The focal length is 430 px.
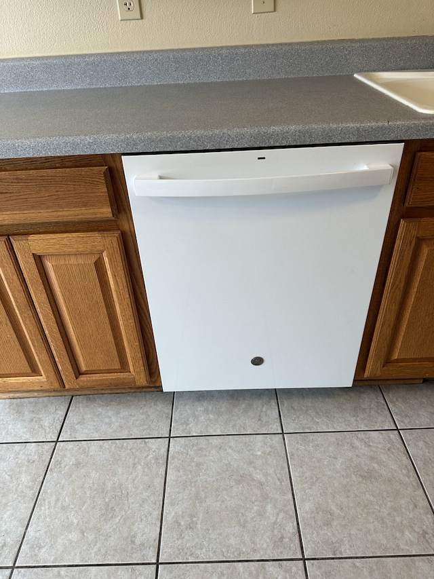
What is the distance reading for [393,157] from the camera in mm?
968

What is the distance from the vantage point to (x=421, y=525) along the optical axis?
44.0 inches

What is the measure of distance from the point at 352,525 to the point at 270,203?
0.87m

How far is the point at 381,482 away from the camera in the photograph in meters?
1.22

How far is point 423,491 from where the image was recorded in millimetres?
1193

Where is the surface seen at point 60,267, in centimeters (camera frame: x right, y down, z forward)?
(-42, -6, 113)

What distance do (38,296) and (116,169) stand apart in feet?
1.43

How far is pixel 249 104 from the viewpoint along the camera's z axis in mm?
1110

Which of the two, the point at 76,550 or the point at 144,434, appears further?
the point at 144,434

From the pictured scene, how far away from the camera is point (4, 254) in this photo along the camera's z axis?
3.64 feet

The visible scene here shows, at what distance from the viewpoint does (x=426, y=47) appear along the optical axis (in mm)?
1350

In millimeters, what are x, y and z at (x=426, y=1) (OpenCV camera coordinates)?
(662, -907, 1346)

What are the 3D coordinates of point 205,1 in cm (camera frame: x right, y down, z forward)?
(-4, -90, 134)

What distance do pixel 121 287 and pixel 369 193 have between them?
2.23 feet

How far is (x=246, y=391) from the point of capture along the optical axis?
4.96 ft

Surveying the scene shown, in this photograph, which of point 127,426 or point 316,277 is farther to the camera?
point 127,426

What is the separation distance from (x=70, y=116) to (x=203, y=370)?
2.66ft

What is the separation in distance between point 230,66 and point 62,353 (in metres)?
1.05

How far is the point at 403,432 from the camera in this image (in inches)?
53.1

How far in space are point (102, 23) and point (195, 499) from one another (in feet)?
4.86
